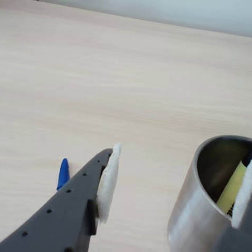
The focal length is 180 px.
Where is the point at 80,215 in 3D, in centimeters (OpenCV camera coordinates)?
(-1.7, 3.4, 6.7)

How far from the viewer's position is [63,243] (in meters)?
0.057

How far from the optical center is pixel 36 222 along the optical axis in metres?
0.063

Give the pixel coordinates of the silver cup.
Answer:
(194, 204)

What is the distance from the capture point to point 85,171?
91 mm

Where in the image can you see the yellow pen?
(231, 184)

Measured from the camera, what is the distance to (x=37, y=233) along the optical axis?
0.059 metres

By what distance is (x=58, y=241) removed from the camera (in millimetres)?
57

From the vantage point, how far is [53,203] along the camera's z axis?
0.234 feet

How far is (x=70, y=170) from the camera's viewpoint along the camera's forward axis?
250 mm

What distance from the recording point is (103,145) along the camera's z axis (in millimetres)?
278

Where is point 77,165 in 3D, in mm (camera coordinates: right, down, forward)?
(-70, 57, 255)
